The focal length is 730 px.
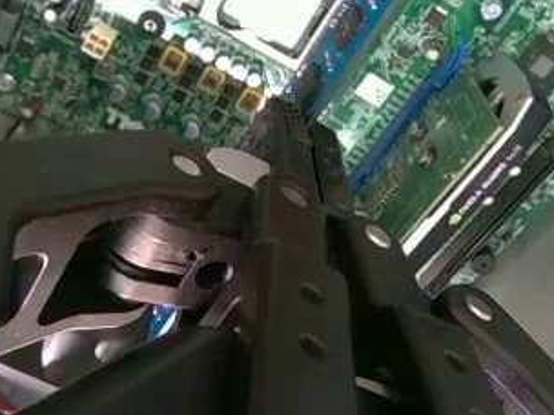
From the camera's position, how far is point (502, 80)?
0.848 ft

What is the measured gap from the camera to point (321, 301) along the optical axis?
0.317 feet

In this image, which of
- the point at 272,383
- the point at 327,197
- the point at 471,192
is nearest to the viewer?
the point at 272,383

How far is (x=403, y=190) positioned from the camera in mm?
279

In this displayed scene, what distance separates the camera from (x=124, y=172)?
0.350 ft

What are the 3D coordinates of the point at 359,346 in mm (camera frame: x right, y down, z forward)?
(12, 21, 110)

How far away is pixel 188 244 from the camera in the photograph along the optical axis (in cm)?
11.6

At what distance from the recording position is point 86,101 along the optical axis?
12.38 inches

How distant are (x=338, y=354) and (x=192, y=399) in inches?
0.75

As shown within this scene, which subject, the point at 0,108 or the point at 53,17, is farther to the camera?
the point at 0,108

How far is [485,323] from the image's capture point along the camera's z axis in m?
0.123

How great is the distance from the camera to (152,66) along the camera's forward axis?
0.305m

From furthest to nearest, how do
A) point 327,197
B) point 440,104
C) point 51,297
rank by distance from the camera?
1. point 440,104
2. point 327,197
3. point 51,297

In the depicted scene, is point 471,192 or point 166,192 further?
point 471,192

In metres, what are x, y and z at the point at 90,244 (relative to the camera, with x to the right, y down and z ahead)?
(-0.030, 0.006, 0.113)

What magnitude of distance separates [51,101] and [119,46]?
0.042 metres

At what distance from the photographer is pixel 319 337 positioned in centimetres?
8.9

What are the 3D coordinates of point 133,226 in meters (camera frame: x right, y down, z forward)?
(-0.022, 0.003, 0.112)

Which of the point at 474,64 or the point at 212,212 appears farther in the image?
the point at 474,64

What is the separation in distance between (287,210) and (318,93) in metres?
0.063

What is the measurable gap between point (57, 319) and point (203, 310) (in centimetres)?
2.5

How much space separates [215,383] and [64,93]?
0.836 ft

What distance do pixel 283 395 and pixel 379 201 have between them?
0.733 ft
